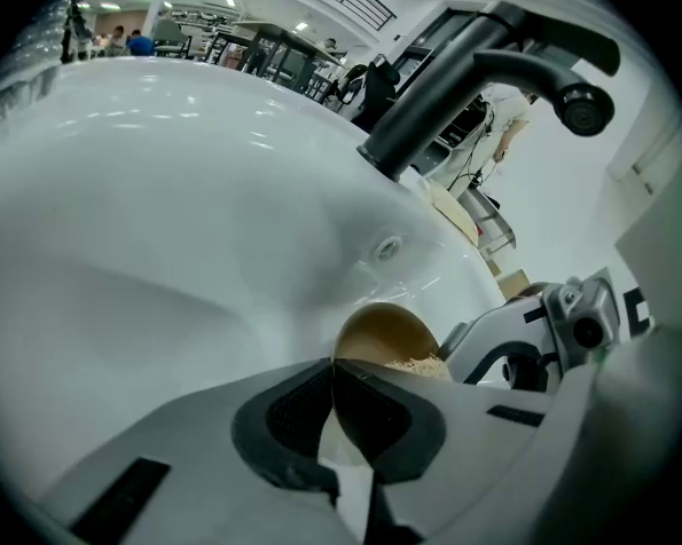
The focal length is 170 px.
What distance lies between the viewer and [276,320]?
4.50 inches

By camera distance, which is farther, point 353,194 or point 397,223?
point 397,223

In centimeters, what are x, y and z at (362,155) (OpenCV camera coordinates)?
(1.7, -8.8, 11.6)

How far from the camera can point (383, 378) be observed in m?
0.074

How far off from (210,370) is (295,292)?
2.89 inches

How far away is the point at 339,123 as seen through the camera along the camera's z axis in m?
0.119

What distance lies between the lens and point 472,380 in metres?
0.077

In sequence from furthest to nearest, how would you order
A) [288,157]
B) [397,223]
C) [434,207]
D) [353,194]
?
[434,207] → [397,223] → [353,194] → [288,157]

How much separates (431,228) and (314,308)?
141 mm

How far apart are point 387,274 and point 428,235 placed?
0.190ft

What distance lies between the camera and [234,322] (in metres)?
0.095

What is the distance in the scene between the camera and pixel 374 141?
11.1 centimetres

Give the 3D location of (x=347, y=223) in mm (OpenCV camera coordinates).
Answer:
(4, -30, 104)

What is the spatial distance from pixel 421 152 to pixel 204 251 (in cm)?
16.2

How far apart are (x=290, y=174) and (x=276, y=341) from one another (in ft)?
0.347

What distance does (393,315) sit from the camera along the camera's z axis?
14.3cm

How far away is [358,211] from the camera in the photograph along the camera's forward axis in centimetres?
10.4

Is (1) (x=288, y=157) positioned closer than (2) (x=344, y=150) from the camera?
Yes

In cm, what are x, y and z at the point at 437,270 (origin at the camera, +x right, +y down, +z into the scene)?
(11.8, -0.2, 19.7)

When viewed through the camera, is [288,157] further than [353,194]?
No

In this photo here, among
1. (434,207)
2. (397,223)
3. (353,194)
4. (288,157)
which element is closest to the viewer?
(288,157)

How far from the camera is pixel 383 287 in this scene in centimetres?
16.7

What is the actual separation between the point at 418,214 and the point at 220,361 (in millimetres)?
190
